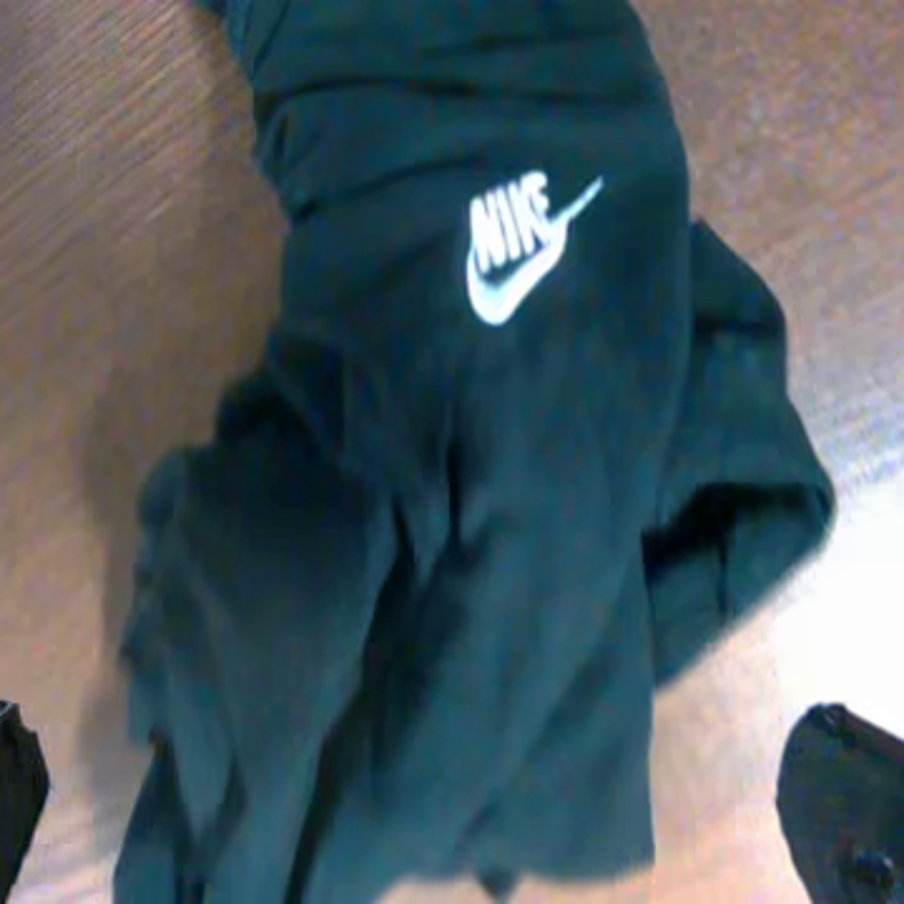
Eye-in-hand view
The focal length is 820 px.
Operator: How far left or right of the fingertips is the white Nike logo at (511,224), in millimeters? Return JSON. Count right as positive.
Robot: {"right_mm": 21}
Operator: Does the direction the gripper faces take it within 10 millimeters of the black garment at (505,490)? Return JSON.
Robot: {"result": false}
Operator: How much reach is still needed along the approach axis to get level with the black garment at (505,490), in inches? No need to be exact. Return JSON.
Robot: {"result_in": 3}
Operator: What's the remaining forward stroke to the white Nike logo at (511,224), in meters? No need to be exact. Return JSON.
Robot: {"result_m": 0.10}
